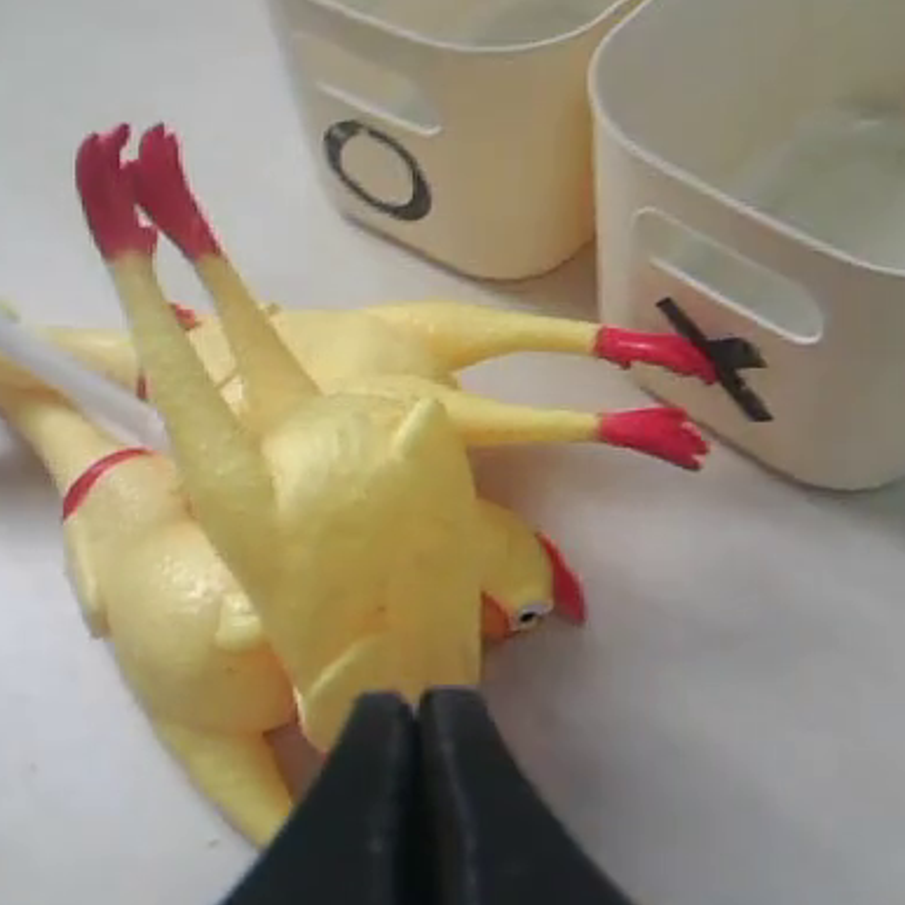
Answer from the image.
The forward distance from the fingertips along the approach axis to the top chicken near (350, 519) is 21 cm.
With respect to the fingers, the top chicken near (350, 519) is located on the left.
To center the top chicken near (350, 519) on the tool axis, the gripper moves 2 cm left and 6 cm down.
